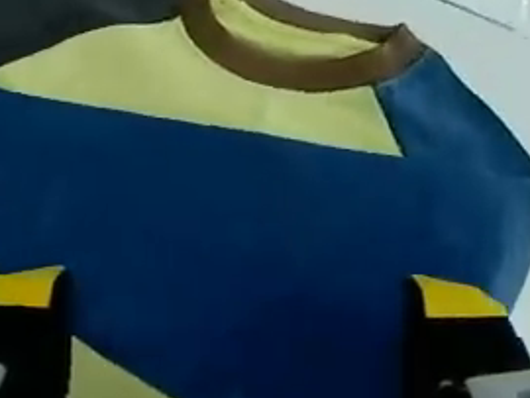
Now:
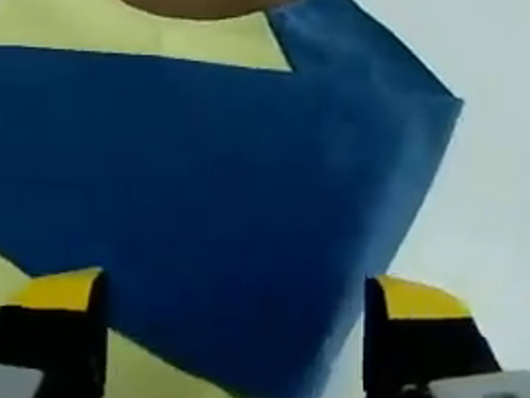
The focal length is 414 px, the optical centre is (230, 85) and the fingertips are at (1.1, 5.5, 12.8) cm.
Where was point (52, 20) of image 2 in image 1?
[129, 75]
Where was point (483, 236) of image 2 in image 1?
out of view
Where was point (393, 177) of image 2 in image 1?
[496, 270]
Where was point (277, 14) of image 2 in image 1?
[384, 88]
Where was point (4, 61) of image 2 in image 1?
[78, 122]
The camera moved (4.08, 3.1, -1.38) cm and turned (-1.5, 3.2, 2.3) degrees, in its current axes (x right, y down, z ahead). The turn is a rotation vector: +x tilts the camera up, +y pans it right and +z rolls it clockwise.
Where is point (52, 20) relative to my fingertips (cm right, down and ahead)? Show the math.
Match in image 1: (129, 75)
Lens distortion: too large to triangulate
Depth by eye ≈ 22.6 cm
Right of the camera ≈ -10.5 cm
Down from the camera ≈ -3.8 cm
Offset = (right, down, depth) − fingertips = (-10.5, -3.8, 22.6) − (1.1, 5.5, 12.8) = (-11.6, -9.3, 9.8) cm
Between the fingers? no
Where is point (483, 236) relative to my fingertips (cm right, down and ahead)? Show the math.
Match in image 1: out of view, so can't triangulate
Depth by eye ≈ 14.3 cm
Right of the camera ≈ 10.7 cm
Down from the camera ≈ 6.4 cm
Offset = (right, down, depth) − fingertips = (10.7, 6.4, 14.3) − (1.1, 5.5, 12.8) = (9.6, 0.9, 1.5) cm
Between the fingers? no
